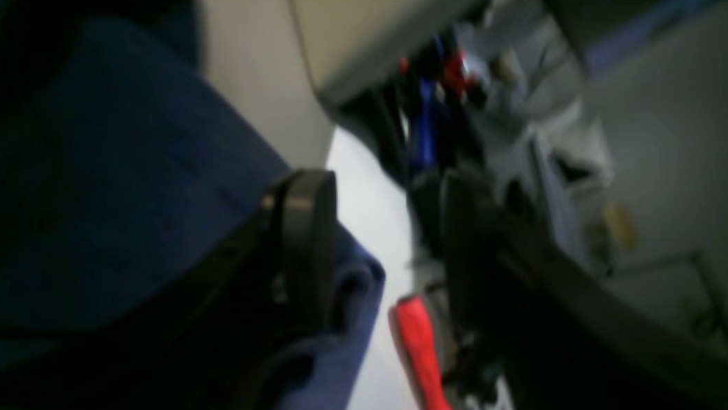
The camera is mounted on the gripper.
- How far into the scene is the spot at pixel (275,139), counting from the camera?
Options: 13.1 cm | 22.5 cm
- 22.5 cm
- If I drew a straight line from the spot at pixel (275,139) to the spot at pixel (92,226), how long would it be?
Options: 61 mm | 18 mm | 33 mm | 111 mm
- 111 mm
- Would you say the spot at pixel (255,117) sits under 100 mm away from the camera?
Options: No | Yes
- No
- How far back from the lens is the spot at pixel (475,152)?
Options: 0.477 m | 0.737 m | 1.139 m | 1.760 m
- 0.477 m
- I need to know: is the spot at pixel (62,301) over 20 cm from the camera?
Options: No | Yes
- No
